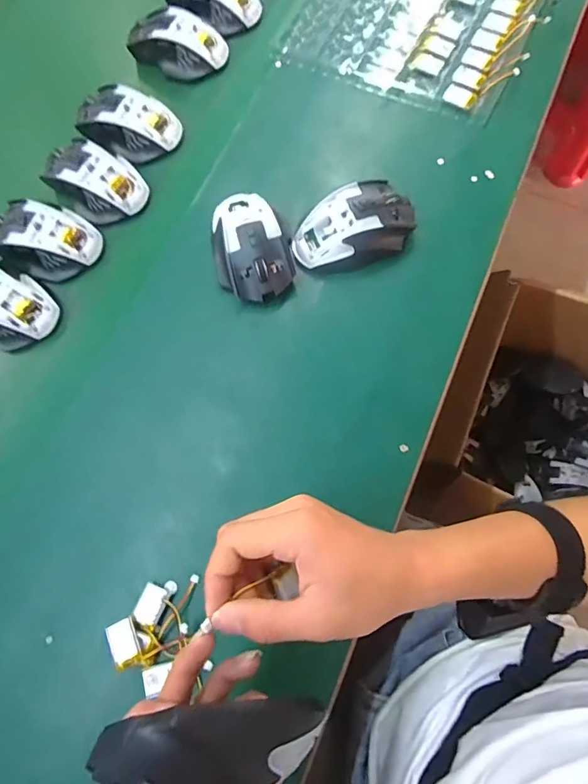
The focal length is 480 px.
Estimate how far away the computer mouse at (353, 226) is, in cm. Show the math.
Endpoints: (291, 249), (412, 205)
Physical size: about 12.2 cm
Size in the image = sqrt((412 - 291)^2 + (249 - 205)^2) = 129 px
Depth = focal length * physical size / size in the image = 480 * 12.2 / 129 = 45.4 cm
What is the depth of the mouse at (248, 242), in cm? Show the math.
Endpoints: (253, 193), (254, 304)
Physical size: about 10.4 cm
Size in the image = sqrt((254 - 253)^2 + (304 - 193)^2) = 111 px
Depth = focal length * physical size / size in the image = 480 * 10.4 / 111 = 45.0 cm
